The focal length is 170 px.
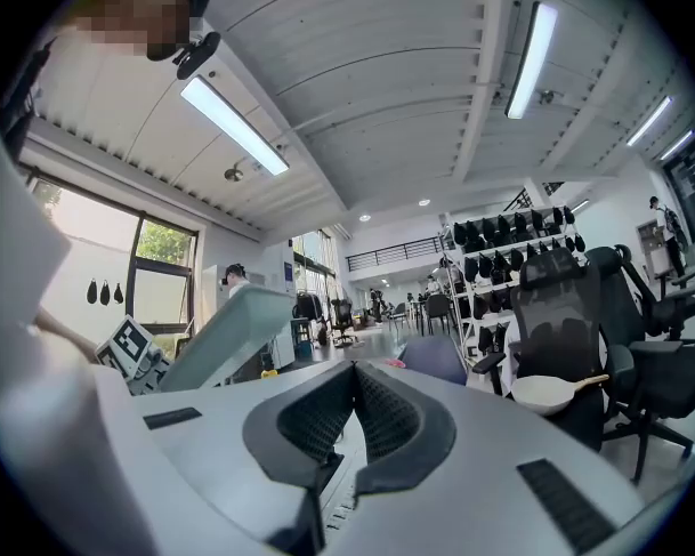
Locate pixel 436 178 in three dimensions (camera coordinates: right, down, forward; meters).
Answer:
(1.499, -1.690, 2.479)

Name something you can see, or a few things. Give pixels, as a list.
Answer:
- pan [542,395]

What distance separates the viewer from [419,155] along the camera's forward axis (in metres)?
2.009

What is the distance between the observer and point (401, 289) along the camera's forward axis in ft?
16.513

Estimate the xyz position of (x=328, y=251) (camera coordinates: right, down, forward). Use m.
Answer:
(-0.574, -0.776, 5.039)

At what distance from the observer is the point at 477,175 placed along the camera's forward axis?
7.386 ft

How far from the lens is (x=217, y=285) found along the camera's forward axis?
1.925 meters

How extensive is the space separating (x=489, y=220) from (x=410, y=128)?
57.36 inches

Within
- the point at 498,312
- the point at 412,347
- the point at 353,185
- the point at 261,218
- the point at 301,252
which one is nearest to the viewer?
the point at 412,347

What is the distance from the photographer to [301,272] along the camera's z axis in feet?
15.061

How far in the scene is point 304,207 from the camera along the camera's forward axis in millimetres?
2910

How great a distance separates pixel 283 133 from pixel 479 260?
7.992 ft

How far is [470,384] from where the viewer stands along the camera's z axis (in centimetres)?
157.1

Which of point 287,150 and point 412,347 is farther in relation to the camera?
point 287,150

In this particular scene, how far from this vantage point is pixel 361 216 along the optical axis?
2.935 m

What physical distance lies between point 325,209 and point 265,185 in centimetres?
109.3

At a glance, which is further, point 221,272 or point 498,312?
point 221,272

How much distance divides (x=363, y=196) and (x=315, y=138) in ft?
4.461
